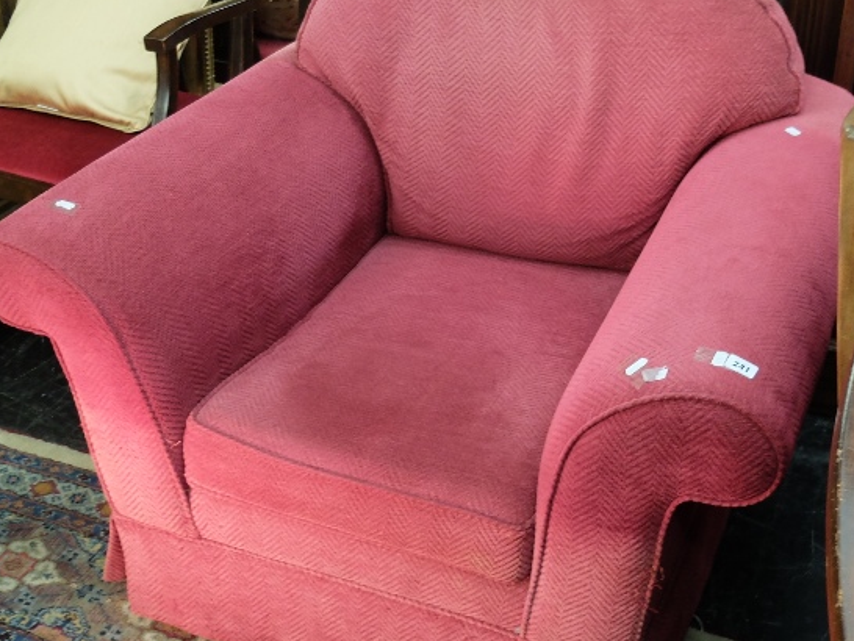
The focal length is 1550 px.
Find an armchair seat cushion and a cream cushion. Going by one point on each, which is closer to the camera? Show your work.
Armchair seat cushion: pixel (404, 407), depth ≈ 183.7 cm
Cream cushion: pixel (91, 32), depth ≈ 250.7 cm
Comparison: 183.7 < 250.7
Answer: armchair seat cushion
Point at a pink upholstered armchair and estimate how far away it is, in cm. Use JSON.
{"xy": [455, 319], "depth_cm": 199.1}
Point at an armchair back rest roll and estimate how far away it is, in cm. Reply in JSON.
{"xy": [545, 75], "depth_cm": 206.0}
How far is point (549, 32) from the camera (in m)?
2.05
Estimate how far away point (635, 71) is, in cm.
201.5
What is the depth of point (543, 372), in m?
1.90
